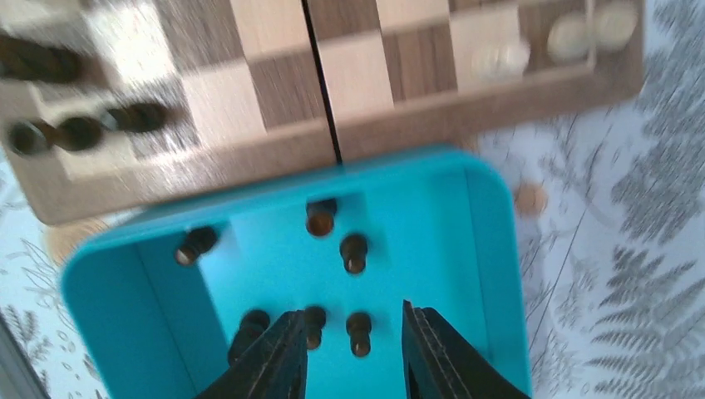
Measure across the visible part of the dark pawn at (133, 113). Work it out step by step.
Real size ≈ 1.1 cm
Edge pixels: (133, 104), (133, 131)
Size in pixels = 131 - 104 = 27 px
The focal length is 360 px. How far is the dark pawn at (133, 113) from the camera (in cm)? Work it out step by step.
Distance = focal length * real size / size in pixels = 360 * 1.1 / 27 = 14.7 cm
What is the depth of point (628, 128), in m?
0.193
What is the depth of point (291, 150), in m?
0.162
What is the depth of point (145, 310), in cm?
18.8
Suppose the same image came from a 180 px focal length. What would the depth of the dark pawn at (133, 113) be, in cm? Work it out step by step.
Distance = focal length * real size / size in pixels = 180 * 1.1 / 27 = 7.3 cm
